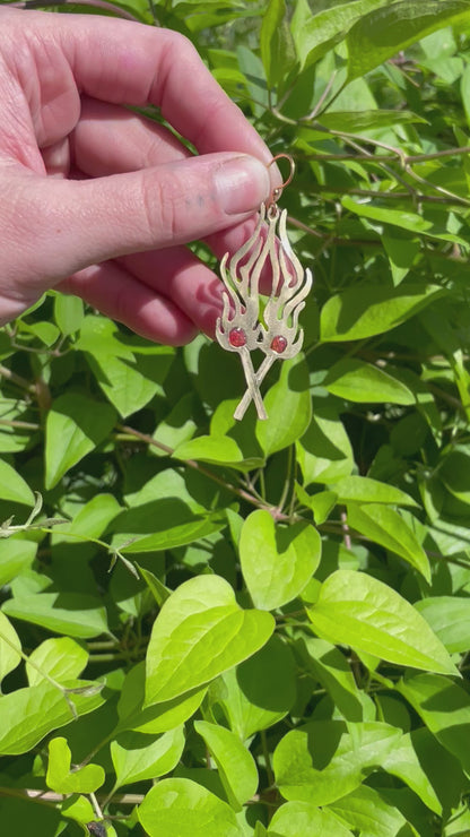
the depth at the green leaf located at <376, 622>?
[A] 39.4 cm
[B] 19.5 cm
A
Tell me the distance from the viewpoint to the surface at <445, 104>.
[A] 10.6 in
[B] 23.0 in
B
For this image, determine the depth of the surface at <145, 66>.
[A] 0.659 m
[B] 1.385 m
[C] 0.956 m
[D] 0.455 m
D
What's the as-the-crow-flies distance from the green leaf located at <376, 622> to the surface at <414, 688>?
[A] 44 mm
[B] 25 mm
A
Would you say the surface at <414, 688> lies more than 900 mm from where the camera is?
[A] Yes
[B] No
B
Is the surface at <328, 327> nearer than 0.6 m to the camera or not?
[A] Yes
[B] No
A
